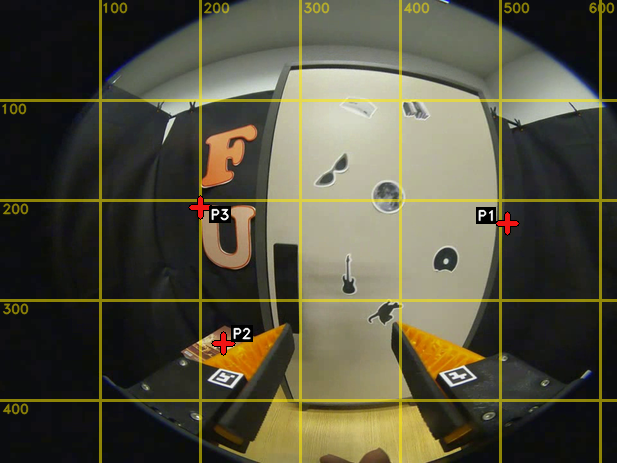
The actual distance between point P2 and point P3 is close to 68.2 centimetres.
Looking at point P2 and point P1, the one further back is point P1.
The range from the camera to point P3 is 91.7 centimetres.
